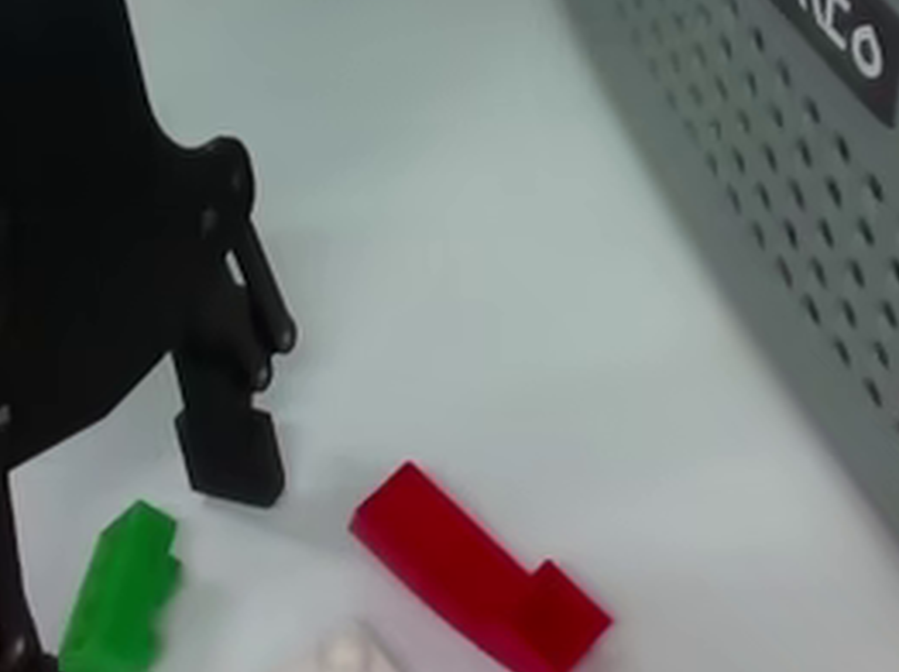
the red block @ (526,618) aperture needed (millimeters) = 17
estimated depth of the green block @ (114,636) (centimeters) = 37
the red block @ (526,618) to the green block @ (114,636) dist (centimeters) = 7
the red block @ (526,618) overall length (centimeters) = 5
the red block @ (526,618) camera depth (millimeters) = 372
